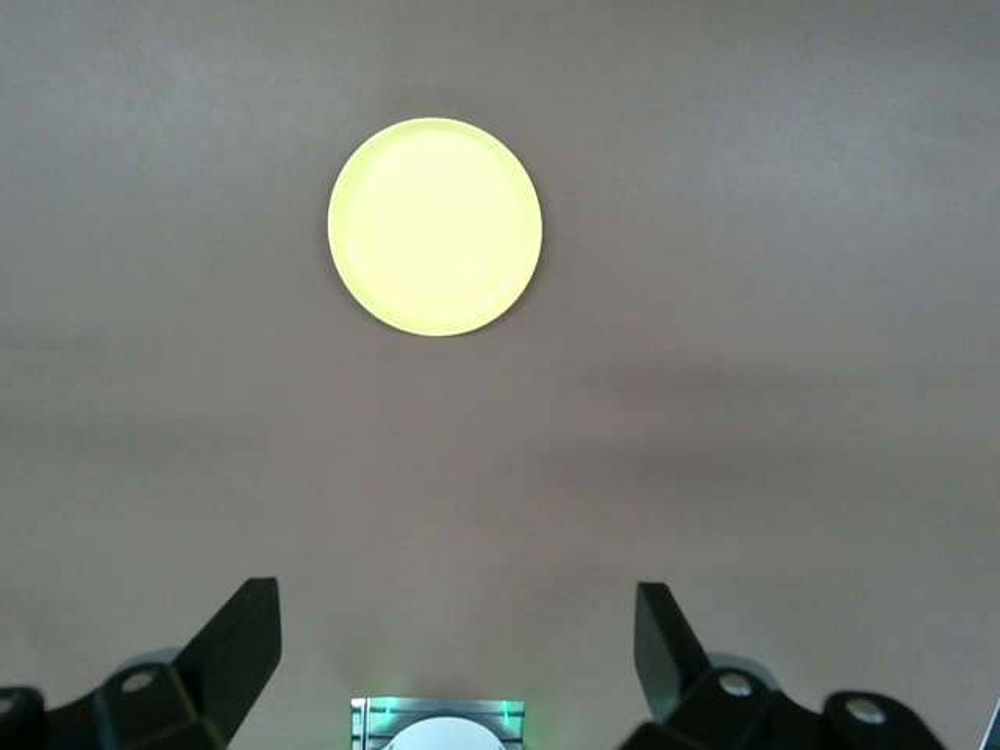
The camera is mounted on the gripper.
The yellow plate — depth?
21.0 inches
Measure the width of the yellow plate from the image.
7.3 inches
